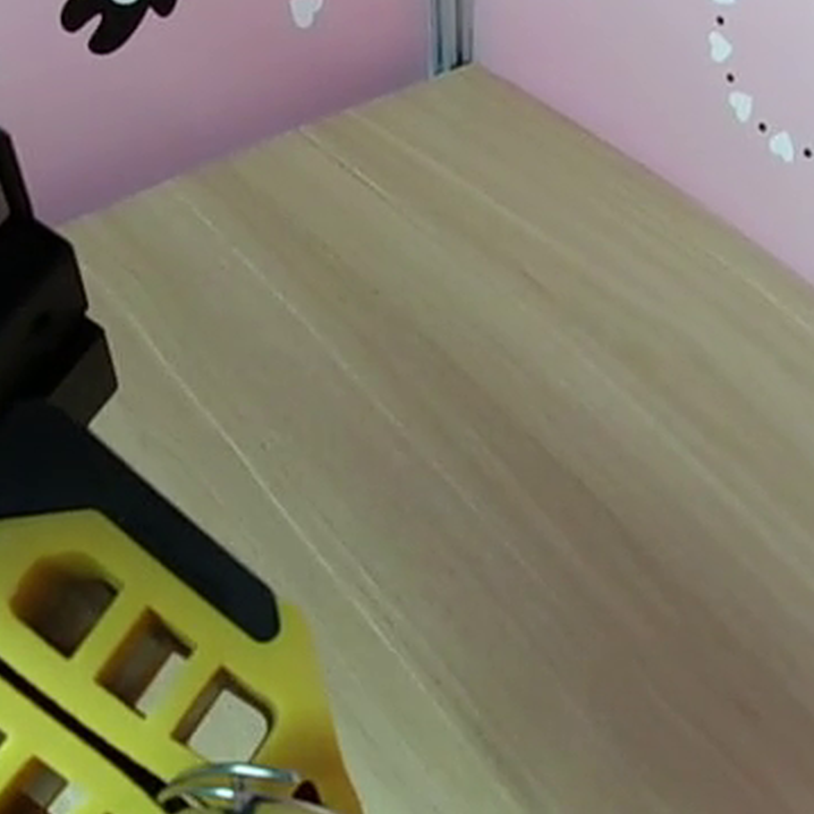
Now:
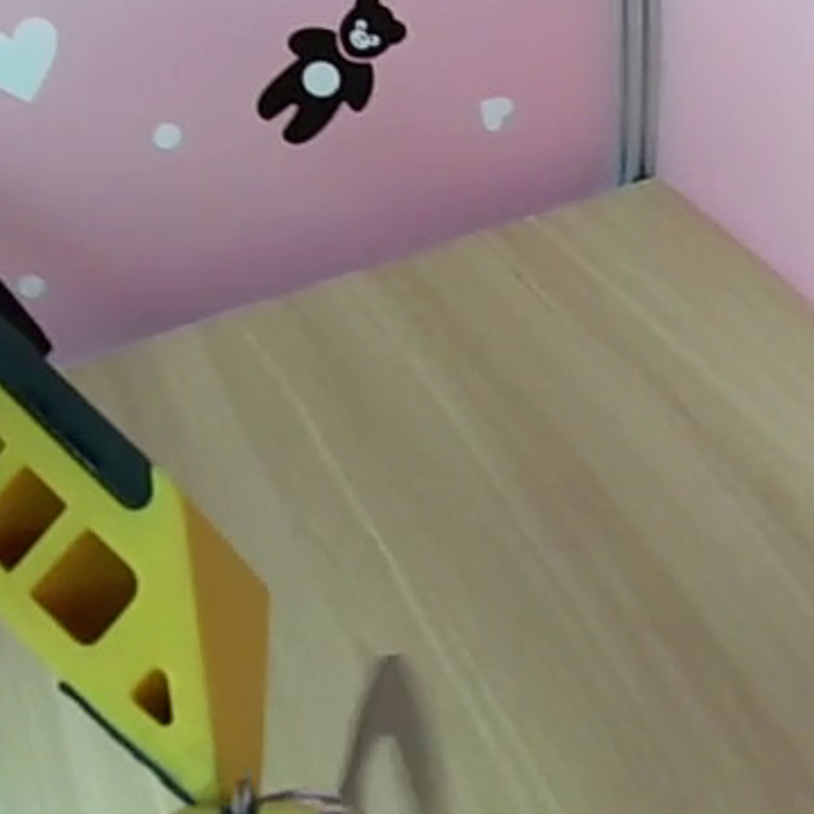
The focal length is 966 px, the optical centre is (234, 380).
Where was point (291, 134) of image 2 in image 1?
[96, 45]
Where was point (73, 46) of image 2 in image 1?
out of view
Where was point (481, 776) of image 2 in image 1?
[380, 672]
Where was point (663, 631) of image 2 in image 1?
[545, 501]
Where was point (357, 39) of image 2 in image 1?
out of view
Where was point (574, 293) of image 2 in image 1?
[403, 178]
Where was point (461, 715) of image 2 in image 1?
[347, 610]
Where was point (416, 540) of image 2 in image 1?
[270, 437]
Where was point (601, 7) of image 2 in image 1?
out of view
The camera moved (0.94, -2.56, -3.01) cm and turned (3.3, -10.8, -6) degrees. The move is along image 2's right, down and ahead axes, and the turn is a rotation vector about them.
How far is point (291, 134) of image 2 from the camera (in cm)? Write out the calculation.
Same point in image 1: (96, 45)
Lens distortion: too large to triangulate
Depth by eye ≈ 79.5 cm
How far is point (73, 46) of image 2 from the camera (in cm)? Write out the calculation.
Same point in image 1: out of view, so can't triangulate
Depth by eye ≈ 70.1 cm
